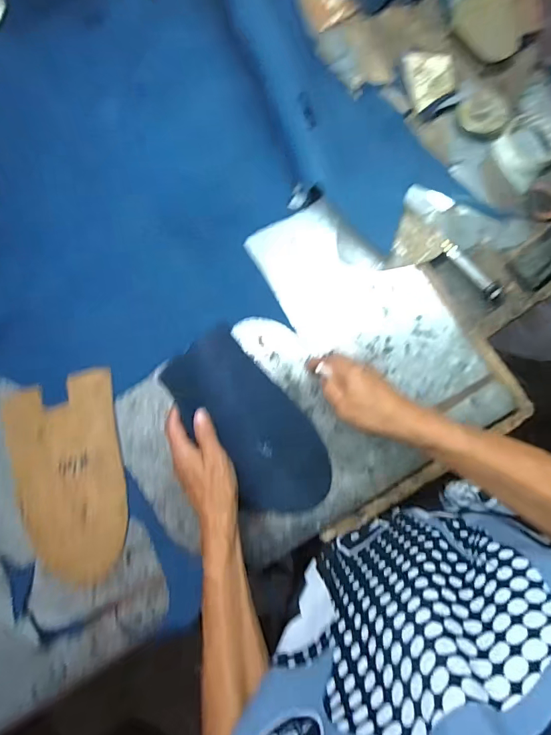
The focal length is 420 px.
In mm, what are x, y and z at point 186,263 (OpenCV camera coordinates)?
(-135, -166, 660)

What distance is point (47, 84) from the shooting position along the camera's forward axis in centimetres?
64.9

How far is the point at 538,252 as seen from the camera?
0.581 meters

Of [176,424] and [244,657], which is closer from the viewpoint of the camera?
[244,657]

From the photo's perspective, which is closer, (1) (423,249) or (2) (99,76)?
(1) (423,249)

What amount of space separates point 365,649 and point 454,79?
2.449ft

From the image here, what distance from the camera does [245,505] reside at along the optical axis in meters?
0.543

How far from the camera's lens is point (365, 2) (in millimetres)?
651

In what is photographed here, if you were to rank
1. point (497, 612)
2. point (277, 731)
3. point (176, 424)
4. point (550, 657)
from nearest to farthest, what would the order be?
1. point (550, 657)
2. point (497, 612)
3. point (277, 731)
4. point (176, 424)

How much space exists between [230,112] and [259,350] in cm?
35.2

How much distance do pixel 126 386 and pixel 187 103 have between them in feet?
1.407

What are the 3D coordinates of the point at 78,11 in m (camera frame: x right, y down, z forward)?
(-0.315, -0.576, 0.666)

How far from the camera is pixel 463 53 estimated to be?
0.657m

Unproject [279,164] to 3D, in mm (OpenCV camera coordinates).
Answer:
(8, -298, 597)

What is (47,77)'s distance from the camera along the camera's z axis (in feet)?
2.133

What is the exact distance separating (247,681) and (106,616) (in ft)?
0.716

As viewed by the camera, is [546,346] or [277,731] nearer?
[277,731]

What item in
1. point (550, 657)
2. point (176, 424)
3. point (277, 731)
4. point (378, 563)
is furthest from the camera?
point (176, 424)

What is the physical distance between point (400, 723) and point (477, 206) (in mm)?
619

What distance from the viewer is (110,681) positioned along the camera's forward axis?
145.0cm

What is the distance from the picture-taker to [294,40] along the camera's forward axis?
23.28 inches

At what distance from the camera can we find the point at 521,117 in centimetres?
59.7

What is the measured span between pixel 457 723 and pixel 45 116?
32.87 inches
